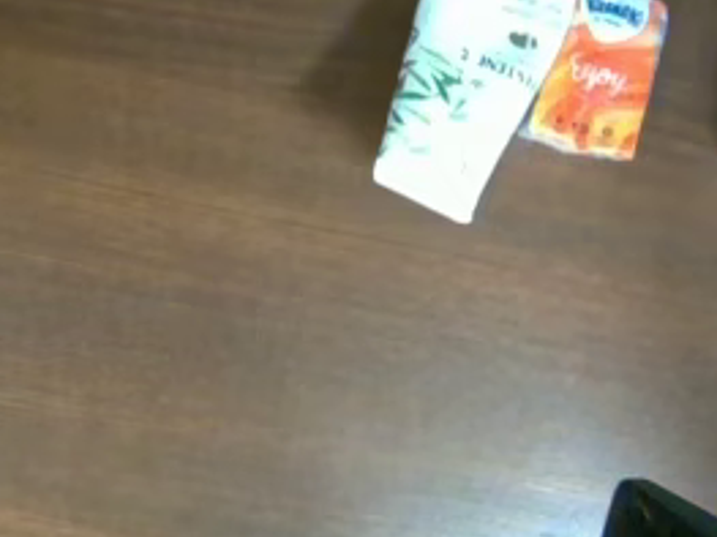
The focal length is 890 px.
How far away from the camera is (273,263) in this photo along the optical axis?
42.5cm

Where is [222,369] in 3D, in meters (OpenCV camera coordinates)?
(-0.066, 0.048, 0.424)

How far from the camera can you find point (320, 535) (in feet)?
1.456

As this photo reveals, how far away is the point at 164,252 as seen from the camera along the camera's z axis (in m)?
0.411

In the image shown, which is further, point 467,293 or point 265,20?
point 467,293

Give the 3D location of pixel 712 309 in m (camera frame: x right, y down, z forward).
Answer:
(0.170, 0.019, 0.481)

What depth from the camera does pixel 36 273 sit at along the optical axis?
1.303ft

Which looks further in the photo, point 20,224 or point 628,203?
point 628,203

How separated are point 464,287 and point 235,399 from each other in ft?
0.404

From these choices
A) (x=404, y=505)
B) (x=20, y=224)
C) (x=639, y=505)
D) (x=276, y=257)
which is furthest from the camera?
(x=404, y=505)

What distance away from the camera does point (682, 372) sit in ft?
1.577

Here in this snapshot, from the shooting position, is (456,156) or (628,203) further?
(628,203)

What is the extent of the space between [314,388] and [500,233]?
0.384 ft

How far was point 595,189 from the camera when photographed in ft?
1.509

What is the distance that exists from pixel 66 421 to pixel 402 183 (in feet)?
0.629

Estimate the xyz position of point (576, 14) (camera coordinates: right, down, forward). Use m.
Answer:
(0.095, -0.115, 0.421)

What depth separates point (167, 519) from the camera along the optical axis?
424 mm

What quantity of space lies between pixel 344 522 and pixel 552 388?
12.1cm

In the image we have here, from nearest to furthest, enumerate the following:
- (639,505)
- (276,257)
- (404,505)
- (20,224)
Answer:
1. (639,505)
2. (20,224)
3. (276,257)
4. (404,505)

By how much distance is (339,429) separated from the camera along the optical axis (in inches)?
17.35

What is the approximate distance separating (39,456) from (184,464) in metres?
0.069

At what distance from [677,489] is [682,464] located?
13 millimetres

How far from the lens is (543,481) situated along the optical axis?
46.9cm
